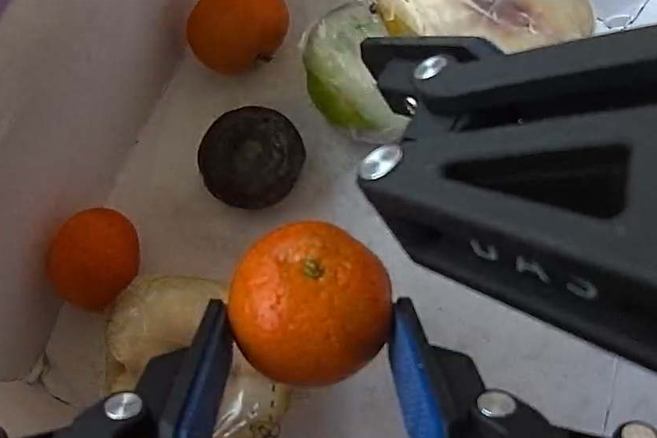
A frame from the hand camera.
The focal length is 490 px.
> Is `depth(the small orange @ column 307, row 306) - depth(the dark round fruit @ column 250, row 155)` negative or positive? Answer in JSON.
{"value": "negative"}
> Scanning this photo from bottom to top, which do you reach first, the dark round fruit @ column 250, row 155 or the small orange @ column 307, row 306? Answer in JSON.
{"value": "the small orange"}
